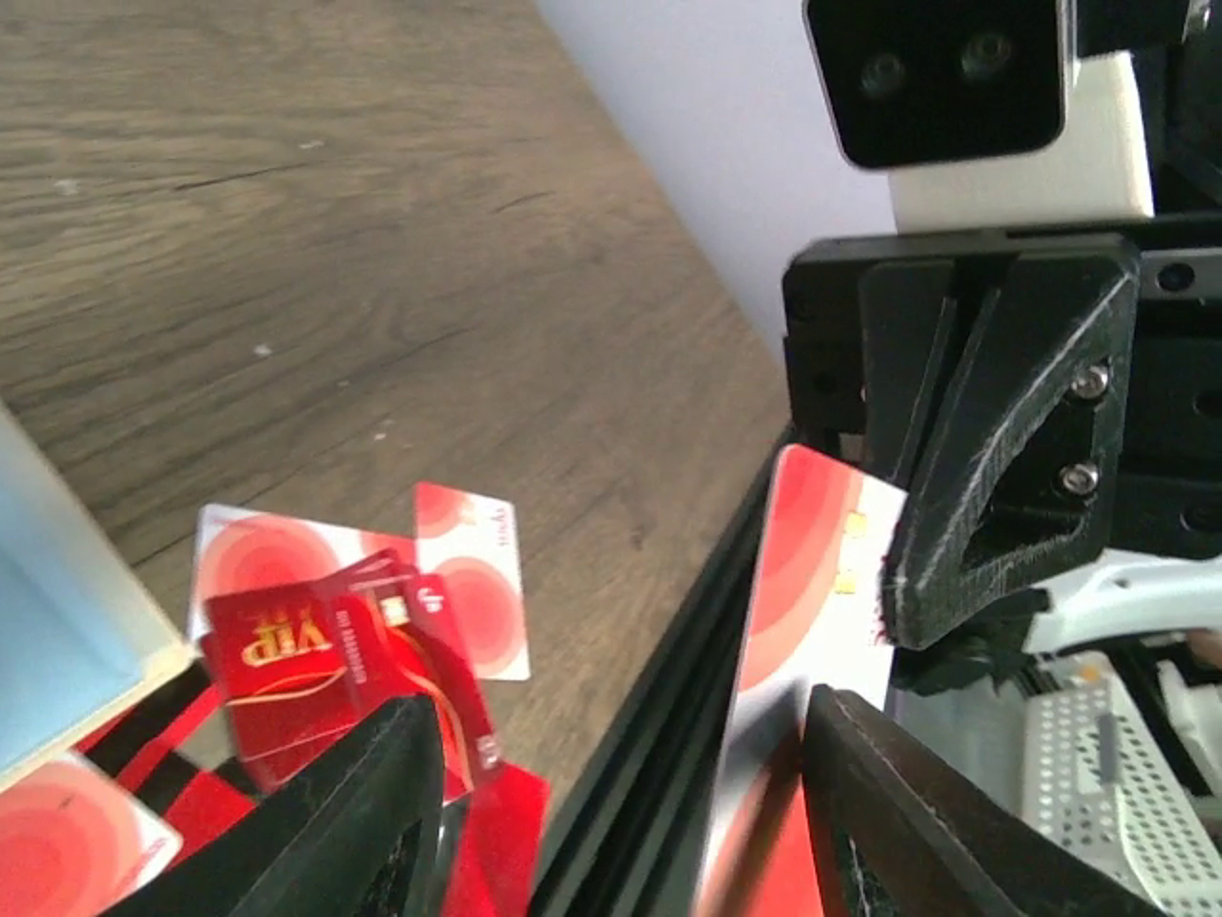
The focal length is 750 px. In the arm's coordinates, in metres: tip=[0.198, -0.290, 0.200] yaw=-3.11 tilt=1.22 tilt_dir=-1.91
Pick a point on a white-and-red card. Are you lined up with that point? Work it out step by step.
White-and-red card: at (812, 619)
Going straight down, the gripper lands at: (143, 883)
Gap right in the image ≈ 0.015 m
Gap up in the image ≈ 0.015 m
Image right, in the arm's axes = (cos(yaw), sin(yaw)) = (cos(-3.11), sin(-3.11)) = (-1.000, -0.032)
Image up, in the arm's axes = (-sin(yaw), cos(yaw)) = (0.032, -1.000)
Move = gap right × image right + gap up × image up = 0.015 × (-1.000, -0.032) + 0.015 × (0.032, -1.000) = (-0.015, -0.015) m
Target = tip + move = (0.198, -0.290) + (-0.015, -0.015) = (0.183, -0.305) m
Distance to move = √((-0.015)² + (-0.015)²) = 0.021 m
Lined up (within 0.02 m)? 0.021 ≥ 0.02, so no
